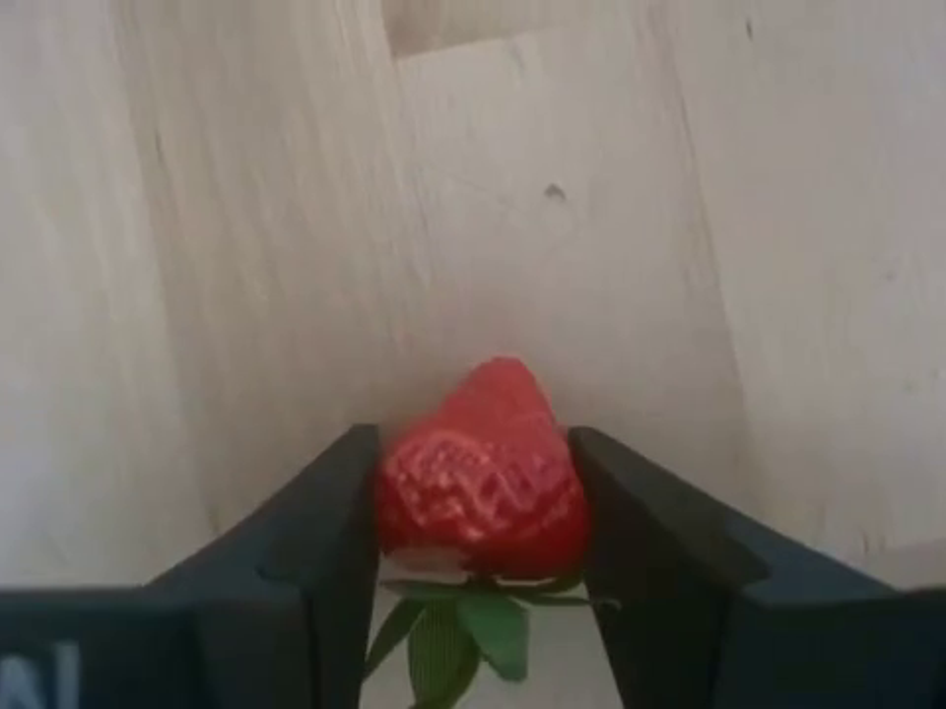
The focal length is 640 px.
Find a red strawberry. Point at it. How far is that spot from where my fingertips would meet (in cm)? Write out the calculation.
Where the fingertips would meet: pixel (485, 462), depth ≈ 10.9 cm
Red strawberry: pixel (479, 491), depth ≈ 8.3 cm
Ahead = object depth - fingertip depth = 8.3 - 10.9 = -2.6 cm
Right of the fingertips ≈ -0.3 cm
Down from the fingertips ≈ -0.1 cm
Straight-line distance = √(ahead² + right² + down²) = √((-2.6)² + (-0.3)² + (-0.1)²) = 2.6 cm
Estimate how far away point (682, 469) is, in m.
0.101
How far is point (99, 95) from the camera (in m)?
0.101
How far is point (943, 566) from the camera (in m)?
0.101
